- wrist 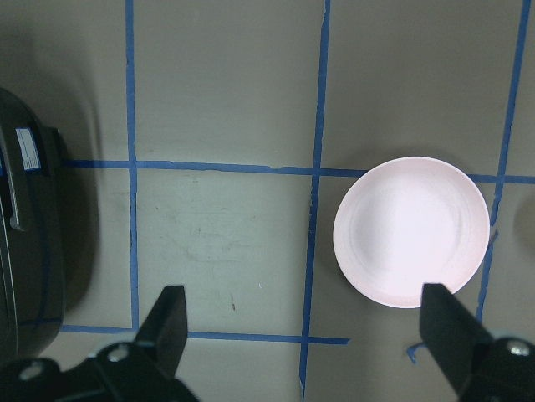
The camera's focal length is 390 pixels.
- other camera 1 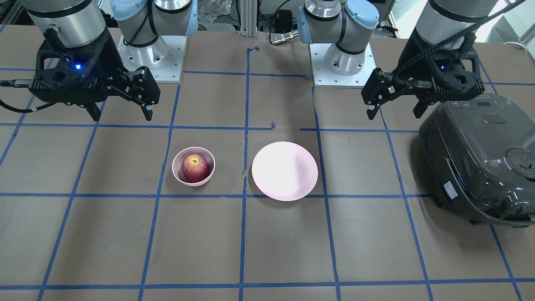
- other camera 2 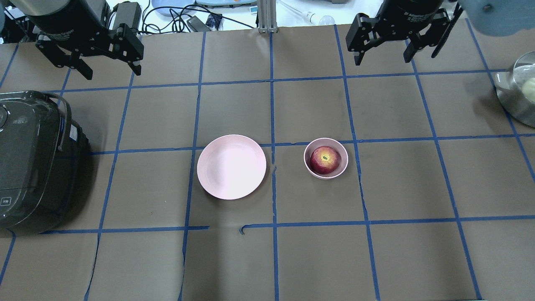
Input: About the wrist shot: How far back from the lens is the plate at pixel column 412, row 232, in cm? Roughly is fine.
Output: Roughly 51 centimetres.
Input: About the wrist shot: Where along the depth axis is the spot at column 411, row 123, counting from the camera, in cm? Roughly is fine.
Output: Roughly 49 centimetres.
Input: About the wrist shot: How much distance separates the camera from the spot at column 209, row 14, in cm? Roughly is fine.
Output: Roughly 47 centimetres.
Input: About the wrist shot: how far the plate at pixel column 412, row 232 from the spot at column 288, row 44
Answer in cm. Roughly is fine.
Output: Roughly 29 centimetres.
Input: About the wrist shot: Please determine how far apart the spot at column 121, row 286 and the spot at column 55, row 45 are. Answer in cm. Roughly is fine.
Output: Roughly 32 centimetres.
